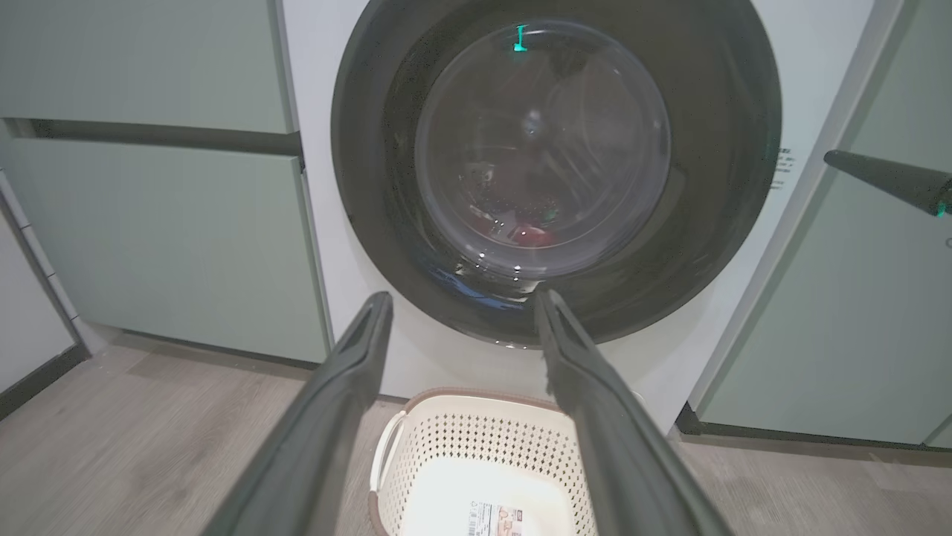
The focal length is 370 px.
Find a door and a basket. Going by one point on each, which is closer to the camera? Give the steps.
Door: pixel (729, 149), depth ≈ 36.5 cm
Basket: pixel (477, 440), depth ≈ 58.6 cm
Comparison: 36.5 < 58.6
Closer to the camera: door
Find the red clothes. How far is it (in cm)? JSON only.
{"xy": [530, 237], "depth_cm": 50.2}
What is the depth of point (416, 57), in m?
0.375
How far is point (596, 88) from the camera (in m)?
0.389
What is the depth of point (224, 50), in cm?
41.8
